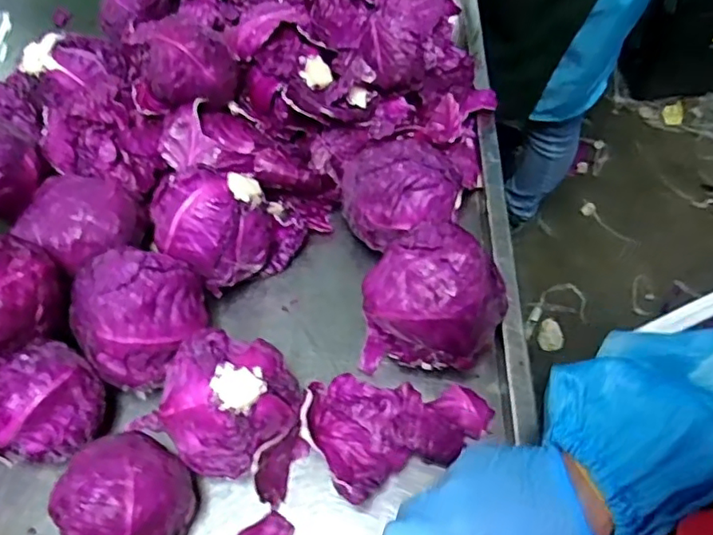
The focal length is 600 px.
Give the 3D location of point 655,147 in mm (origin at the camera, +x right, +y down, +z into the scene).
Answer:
(848, -341, 1701)

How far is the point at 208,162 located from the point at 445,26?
337 mm

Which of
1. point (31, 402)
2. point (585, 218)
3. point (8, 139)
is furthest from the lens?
point (585, 218)

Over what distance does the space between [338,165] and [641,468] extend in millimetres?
459

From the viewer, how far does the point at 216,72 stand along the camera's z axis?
628 mm

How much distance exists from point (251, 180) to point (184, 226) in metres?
0.081

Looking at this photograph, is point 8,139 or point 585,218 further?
point 585,218

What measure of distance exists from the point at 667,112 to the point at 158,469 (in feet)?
5.912

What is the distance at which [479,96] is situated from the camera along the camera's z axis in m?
0.687

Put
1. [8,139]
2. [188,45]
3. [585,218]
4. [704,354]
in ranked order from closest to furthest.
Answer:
1. [704,354]
2. [8,139]
3. [188,45]
4. [585,218]

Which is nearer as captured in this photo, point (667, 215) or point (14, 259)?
point (14, 259)

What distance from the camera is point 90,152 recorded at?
0.644 meters

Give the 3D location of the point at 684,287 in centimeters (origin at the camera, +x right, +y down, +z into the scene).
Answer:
(79.7, 4.9, 146.2)

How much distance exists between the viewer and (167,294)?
517 millimetres

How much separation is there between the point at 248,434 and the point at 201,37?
1.310ft

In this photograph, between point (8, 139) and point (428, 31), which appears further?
point (428, 31)

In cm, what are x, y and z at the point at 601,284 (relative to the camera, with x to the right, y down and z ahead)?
(60.7, 4.2, 149.1)

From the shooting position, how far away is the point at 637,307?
1.431 meters

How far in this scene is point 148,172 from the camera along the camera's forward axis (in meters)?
0.646

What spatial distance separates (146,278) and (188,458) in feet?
0.503

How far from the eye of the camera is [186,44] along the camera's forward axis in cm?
60.7

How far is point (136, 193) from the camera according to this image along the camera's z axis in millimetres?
654

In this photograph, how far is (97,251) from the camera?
561mm
